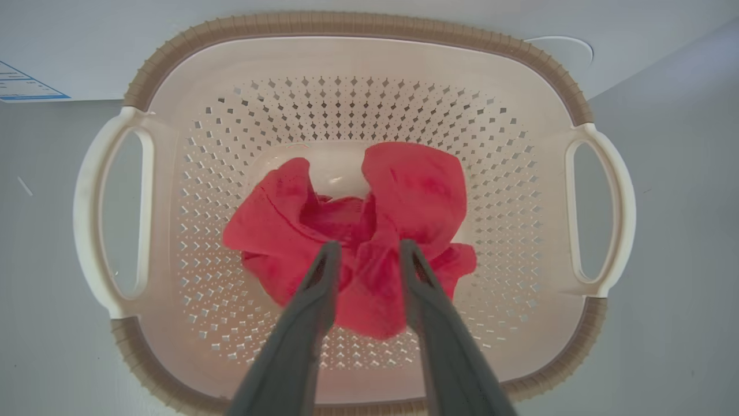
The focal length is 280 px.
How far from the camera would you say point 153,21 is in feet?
0.542

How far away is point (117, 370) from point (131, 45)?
11.12 inches

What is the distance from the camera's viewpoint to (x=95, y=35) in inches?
6.02

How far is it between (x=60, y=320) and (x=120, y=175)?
0.161 meters

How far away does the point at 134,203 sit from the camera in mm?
224

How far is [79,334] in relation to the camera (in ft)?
0.815

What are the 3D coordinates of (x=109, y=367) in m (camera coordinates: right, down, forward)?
(-0.251, 0.139, 0.254)

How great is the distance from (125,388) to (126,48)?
29.4cm

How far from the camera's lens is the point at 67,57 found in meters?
0.149

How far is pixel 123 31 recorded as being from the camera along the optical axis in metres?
0.162

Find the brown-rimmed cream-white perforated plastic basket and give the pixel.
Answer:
[346,26]

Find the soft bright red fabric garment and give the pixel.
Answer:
(415,184)

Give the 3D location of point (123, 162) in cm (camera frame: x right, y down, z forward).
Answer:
(-20.0, -4.9, 21.8)

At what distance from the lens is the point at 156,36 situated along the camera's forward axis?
0.176 metres
